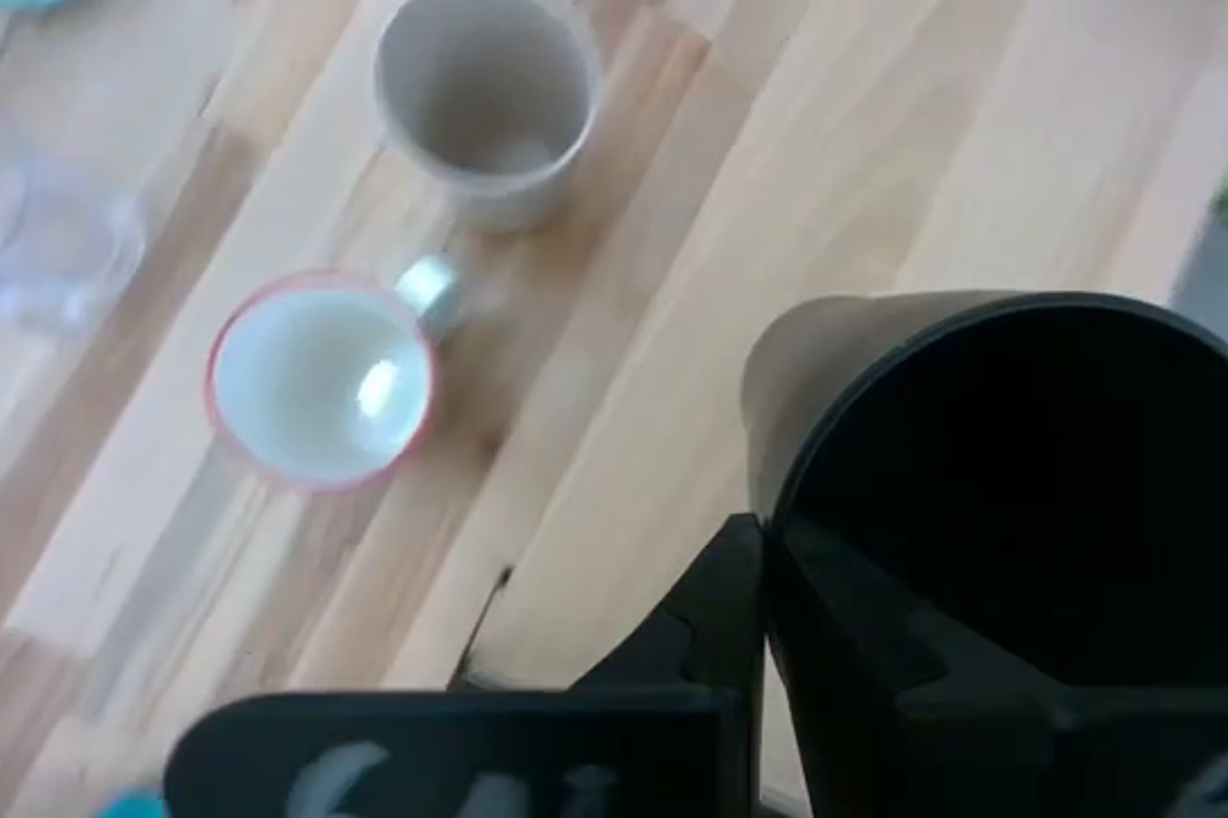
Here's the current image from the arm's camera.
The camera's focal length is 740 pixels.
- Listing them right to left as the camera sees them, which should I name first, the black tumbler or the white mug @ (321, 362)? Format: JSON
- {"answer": "the black tumbler"}
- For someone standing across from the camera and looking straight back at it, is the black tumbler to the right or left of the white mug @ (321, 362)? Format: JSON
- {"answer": "left"}
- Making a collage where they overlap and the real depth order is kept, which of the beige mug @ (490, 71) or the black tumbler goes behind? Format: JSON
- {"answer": "the beige mug"}
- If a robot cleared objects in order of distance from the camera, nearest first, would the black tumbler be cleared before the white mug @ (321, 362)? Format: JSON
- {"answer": "yes"}
